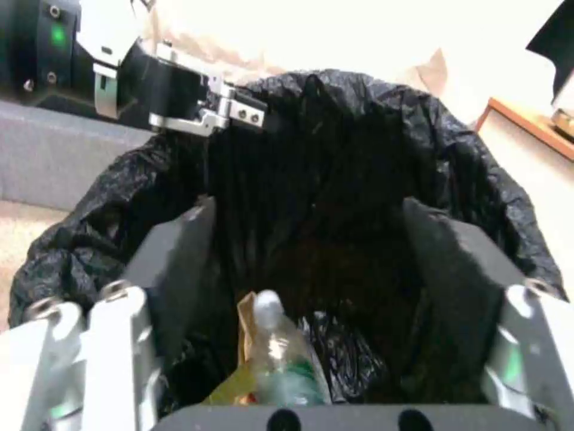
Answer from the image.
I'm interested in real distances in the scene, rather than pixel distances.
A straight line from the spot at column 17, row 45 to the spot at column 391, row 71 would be 566mm long.
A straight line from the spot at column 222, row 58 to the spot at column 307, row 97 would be 371mm long.
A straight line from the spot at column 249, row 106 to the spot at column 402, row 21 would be 412mm long.
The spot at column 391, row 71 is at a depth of 579mm.
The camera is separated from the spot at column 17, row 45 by 169mm.
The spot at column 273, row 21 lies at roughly 549mm from the camera.
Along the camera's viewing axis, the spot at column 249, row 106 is 236mm out.
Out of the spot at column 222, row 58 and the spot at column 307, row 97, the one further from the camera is the spot at column 222, row 58.
